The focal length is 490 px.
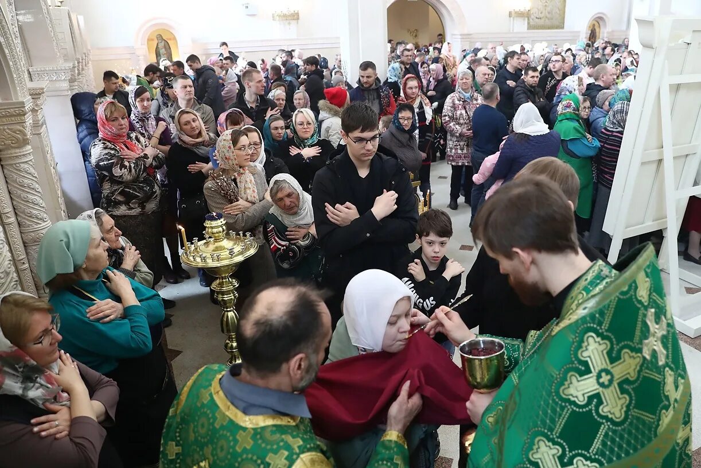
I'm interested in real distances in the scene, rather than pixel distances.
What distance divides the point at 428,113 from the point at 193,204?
3267mm

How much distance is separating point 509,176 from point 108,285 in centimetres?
335

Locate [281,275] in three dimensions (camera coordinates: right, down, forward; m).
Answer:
(-0.46, 0.28, 3.27)

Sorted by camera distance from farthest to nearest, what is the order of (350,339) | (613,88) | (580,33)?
(580,33) → (613,88) → (350,339)

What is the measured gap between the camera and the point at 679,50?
119 inches

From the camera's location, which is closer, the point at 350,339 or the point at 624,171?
the point at 350,339

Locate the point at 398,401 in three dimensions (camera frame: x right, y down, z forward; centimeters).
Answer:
(14, 49, 143)

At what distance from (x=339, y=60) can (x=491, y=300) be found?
35.6ft

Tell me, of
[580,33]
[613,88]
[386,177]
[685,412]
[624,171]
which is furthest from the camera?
[580,33]

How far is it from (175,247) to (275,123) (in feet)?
4.87

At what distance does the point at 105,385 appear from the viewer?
6.35 ft

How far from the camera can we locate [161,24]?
18.0m

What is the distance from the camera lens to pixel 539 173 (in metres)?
2.03

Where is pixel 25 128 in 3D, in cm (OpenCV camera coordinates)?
(-192, -62, 289)

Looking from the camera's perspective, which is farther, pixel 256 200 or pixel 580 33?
pixel 580 33

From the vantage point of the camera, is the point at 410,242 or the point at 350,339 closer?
the point at 350,339

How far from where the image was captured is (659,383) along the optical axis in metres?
1.01

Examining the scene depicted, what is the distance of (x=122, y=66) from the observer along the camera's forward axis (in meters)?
18.1

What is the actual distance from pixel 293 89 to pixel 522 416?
807cm

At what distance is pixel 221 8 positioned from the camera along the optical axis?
60.4 feet

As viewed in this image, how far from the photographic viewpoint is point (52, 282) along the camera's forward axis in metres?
1.97

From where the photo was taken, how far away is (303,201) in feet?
10.4

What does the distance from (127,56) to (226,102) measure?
41.5 feet
